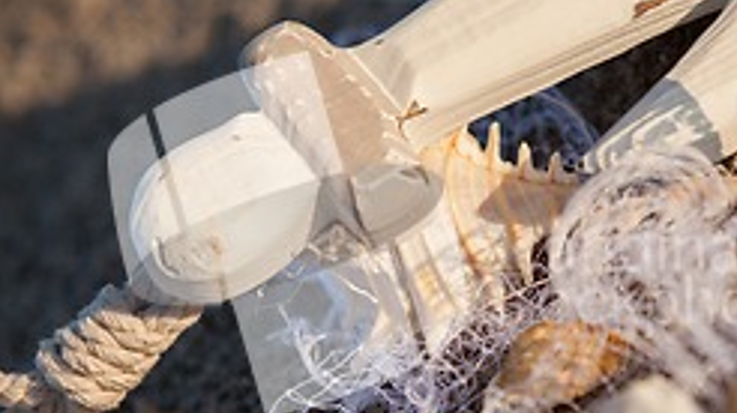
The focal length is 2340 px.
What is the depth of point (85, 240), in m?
0.611
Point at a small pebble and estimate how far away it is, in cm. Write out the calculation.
Location: (561, 360)
Edge pixels: (498, 375), (630, 348)
Size in the image = √((630 - 498)² + (375 - 348)²) = 135 px
Physical size ≈ 2.6 cm
Depth = focal length × physical size / size in the image = 2340 × 2.6 / 135 = 45.1 cm
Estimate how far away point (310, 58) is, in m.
0.466
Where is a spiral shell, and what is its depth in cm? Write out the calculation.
Location: (498, 202)
Edge pixels: (462, 130), (528, 276)
Size in the image = √((528 - 462)² + (276 - 130)²) = 160 px
Physical size ≈ 3.3 cm
Depth = focal length × physical size / size in the image = 2340 × 3.3 / 160 = 48.3 cm
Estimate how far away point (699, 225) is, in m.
0.454
